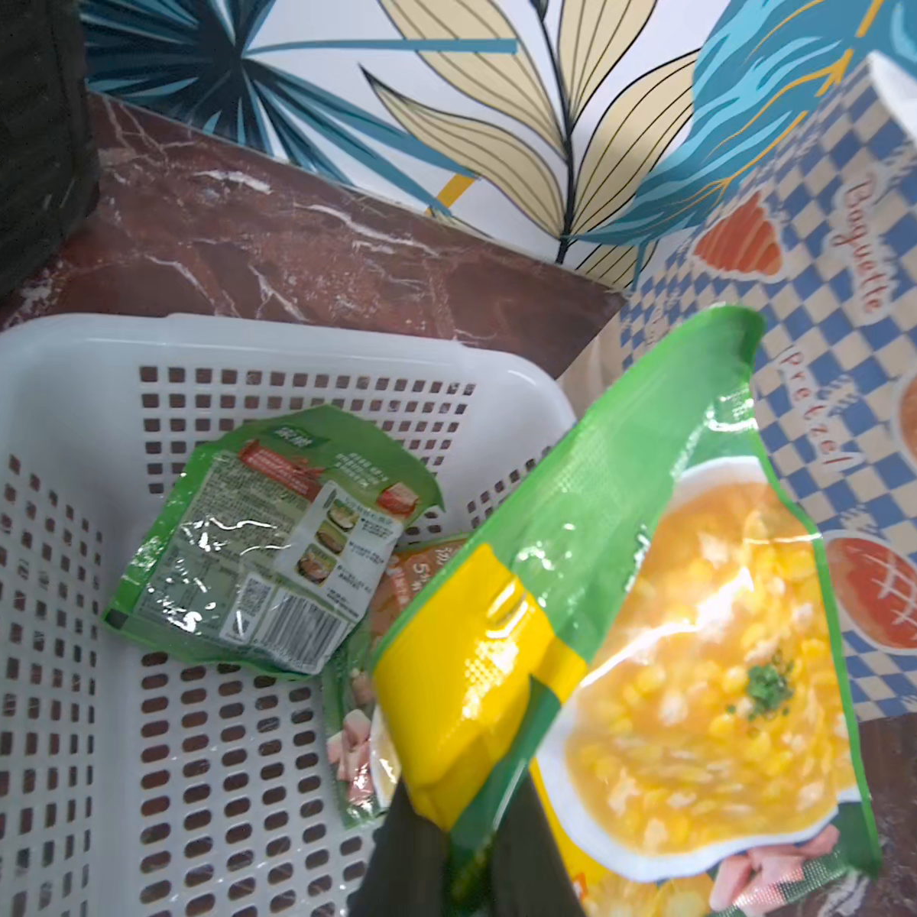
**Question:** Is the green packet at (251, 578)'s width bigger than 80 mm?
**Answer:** Yes.

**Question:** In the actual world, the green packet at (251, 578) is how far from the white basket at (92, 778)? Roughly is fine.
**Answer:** Close to 91 mm.

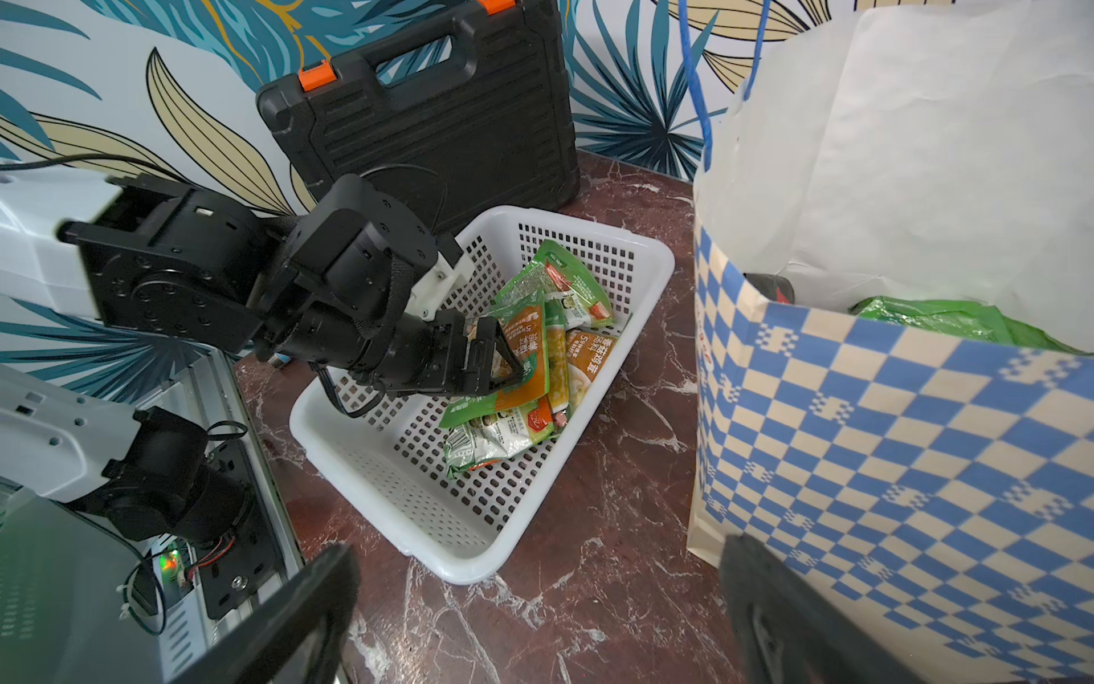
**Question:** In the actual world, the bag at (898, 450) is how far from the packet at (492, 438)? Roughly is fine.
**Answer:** Close to 323 mm.

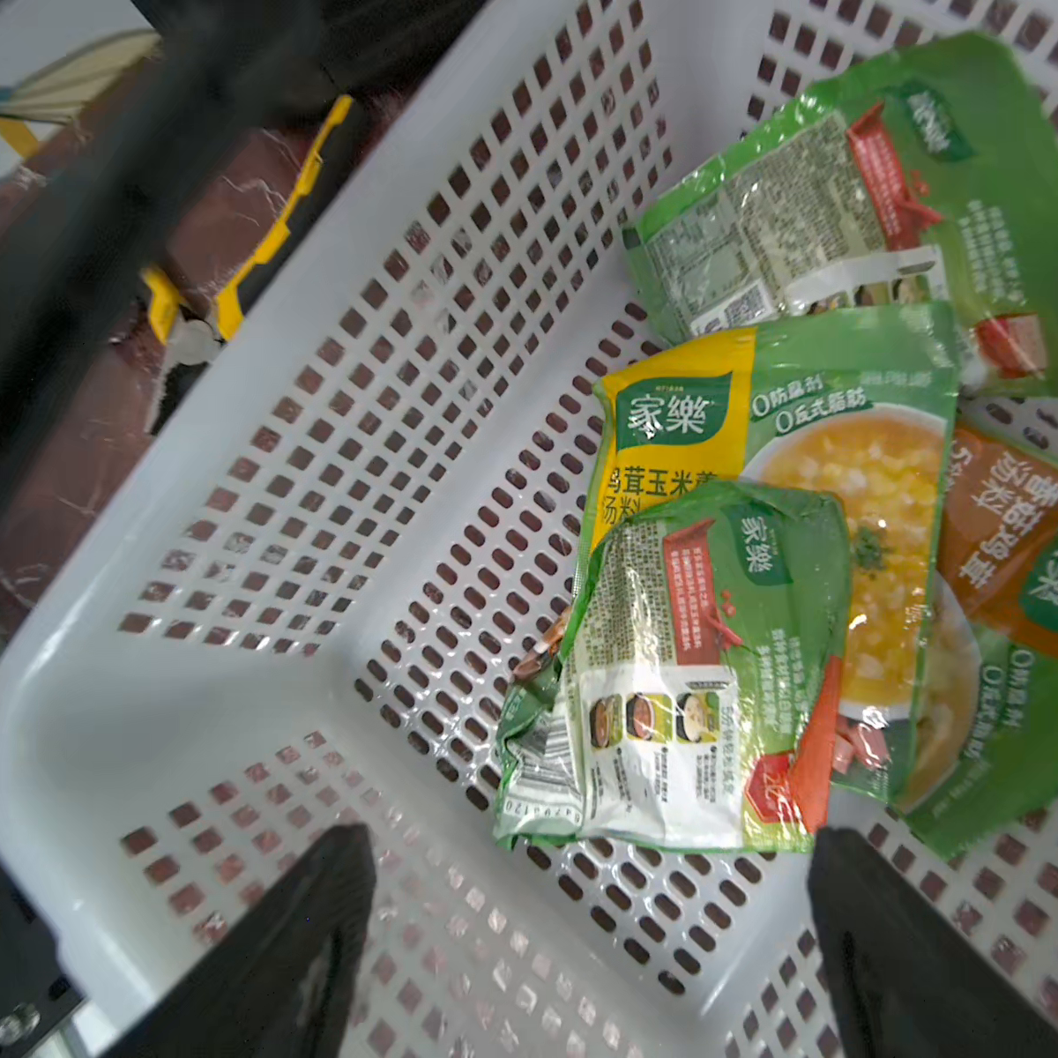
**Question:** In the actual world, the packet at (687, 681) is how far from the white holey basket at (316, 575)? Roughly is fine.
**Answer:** Close to 141 mm.

